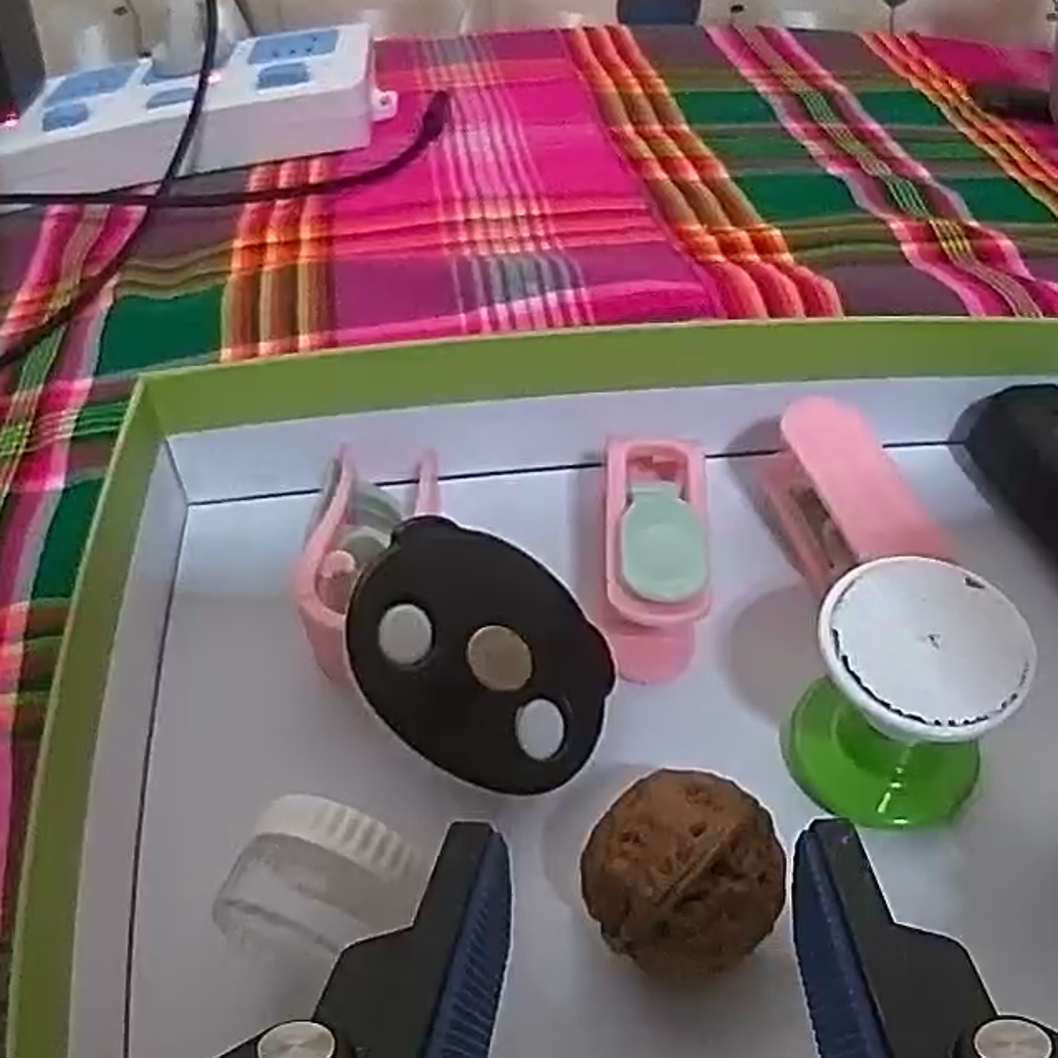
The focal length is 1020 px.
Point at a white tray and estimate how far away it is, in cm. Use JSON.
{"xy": [121, 792], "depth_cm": 14.5}
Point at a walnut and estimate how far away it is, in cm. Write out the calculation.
Location: (684, 870)
Edges: (611, 949), (758, 801)
Size in the image = √((758 - 611)² + (949 - 801)²) = 209 px
True size ≈ 2.9 cm
Depth = focal length · true size / size in the image = 1020 · 2.9 / 209 = 14.2 cm
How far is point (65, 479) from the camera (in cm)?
20.5
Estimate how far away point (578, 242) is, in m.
0.279
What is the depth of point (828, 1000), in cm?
9.4
